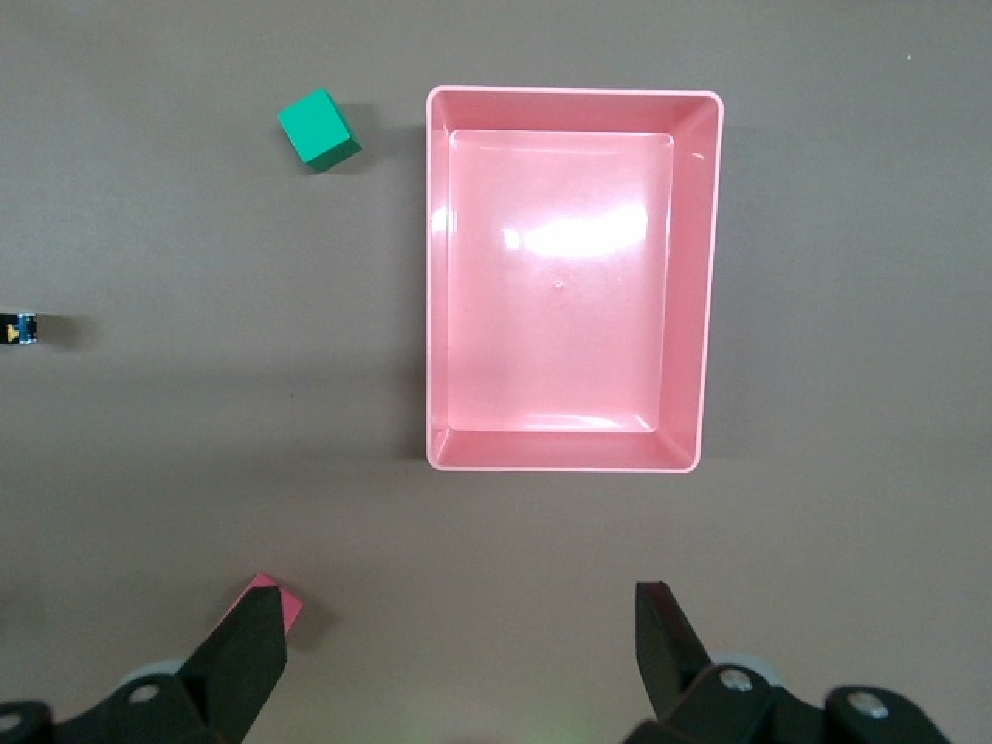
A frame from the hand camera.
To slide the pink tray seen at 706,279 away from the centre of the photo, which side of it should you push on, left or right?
left
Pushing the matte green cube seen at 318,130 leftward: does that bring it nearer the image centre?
no
